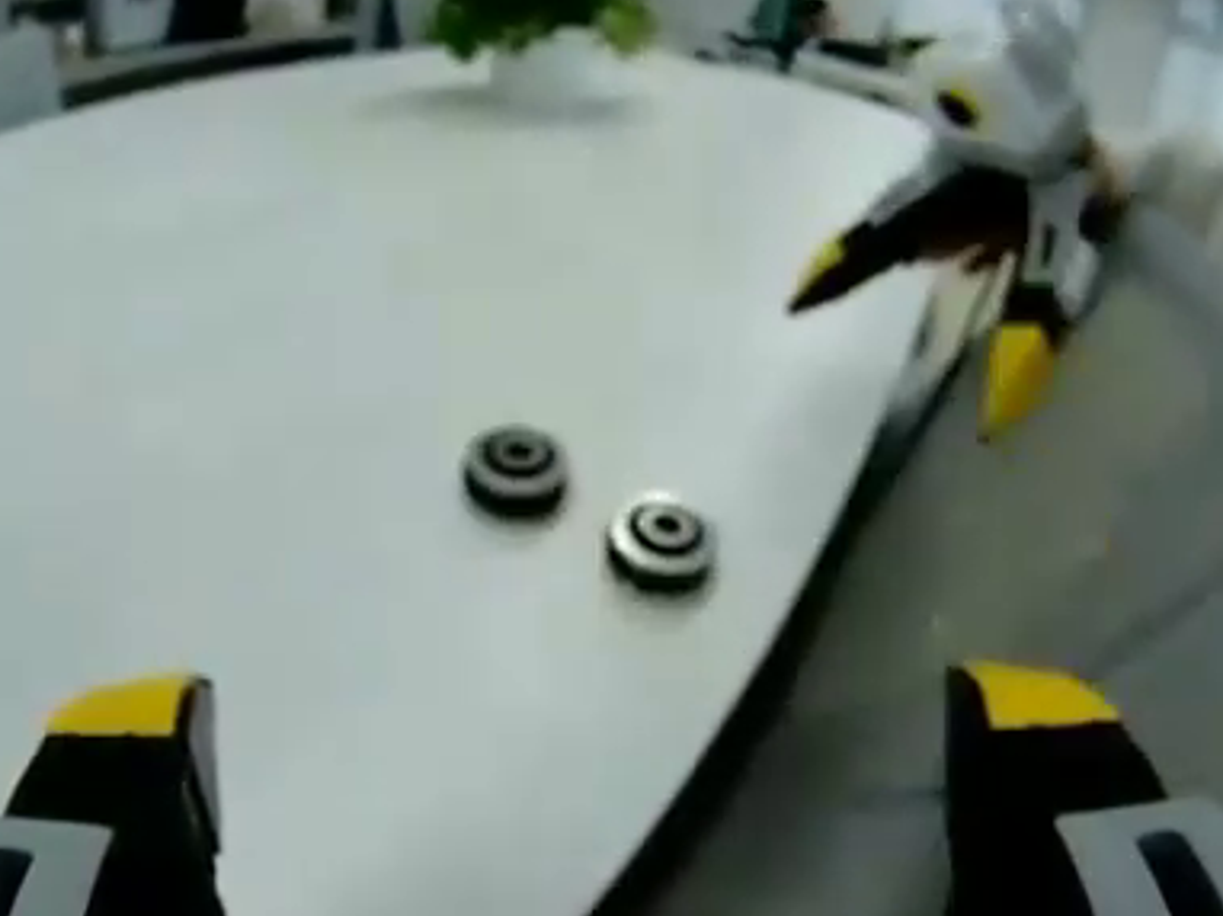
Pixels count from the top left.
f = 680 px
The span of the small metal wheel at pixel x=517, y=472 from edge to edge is 1.6 inches.
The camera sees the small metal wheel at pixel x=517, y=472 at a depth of 10.6 inches.
